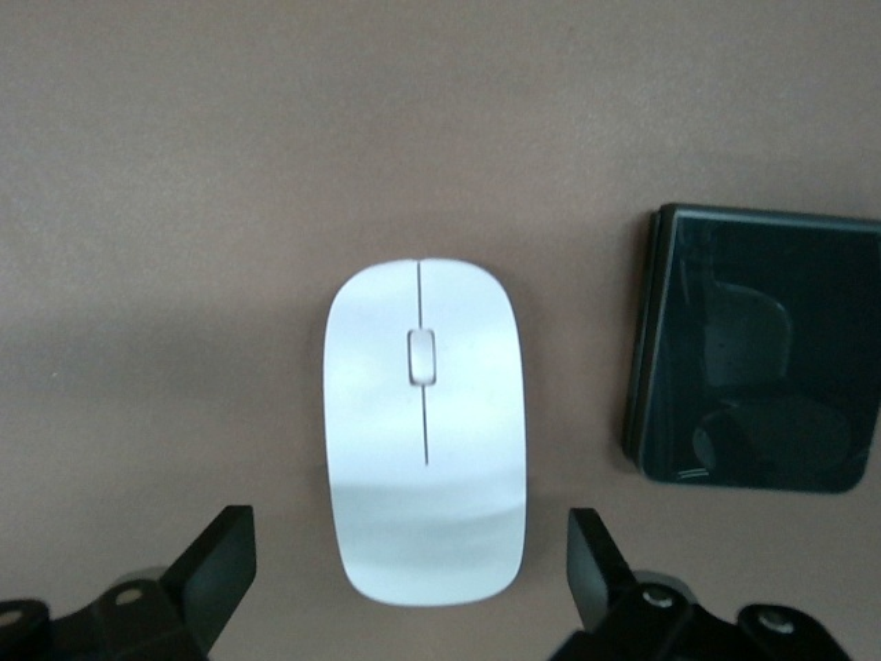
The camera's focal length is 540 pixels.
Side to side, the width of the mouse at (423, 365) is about 5.5 cm.
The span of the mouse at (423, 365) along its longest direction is 10.2 cm.
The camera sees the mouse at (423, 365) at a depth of 14.4 cm.
